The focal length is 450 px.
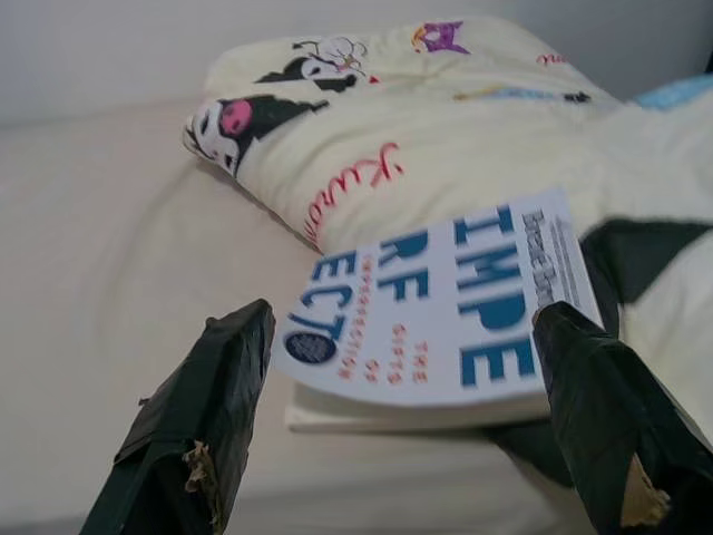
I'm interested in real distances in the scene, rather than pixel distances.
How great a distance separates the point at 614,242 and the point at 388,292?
5.72 inches

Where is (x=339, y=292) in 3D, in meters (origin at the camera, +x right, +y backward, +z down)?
(-0.013, -0.347, 0.021)

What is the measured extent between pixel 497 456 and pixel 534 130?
26.4 cm

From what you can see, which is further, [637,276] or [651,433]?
[637,276]

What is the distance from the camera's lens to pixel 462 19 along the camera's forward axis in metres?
0.846

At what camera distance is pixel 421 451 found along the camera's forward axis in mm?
284

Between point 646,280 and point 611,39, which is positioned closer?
point 646,280

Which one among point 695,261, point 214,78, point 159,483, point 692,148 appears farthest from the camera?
point 214,78

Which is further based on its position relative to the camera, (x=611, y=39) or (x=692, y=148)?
(x=611, y=39)

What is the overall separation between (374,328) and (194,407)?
0.791ft

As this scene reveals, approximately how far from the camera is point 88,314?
433 mm

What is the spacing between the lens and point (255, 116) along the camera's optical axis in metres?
0.498

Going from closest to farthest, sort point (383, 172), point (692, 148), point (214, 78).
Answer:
point (692, 148)
point (383, 172)
point (214, 78)

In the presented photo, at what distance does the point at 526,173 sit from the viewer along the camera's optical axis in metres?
0.341

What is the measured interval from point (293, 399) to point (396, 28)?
2.605 feet

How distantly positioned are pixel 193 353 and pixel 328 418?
23.0 cm

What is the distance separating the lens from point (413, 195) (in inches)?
14.46

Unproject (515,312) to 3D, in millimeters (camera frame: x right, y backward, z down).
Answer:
(92, -261, 27)

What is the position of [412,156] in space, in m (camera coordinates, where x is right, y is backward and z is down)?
(0.048, -0.389, -0.093)

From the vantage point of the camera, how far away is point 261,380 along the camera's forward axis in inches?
3.87

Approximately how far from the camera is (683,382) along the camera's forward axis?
208mm

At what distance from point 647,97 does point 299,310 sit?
338 mm

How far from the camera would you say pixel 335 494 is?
281 millimetres
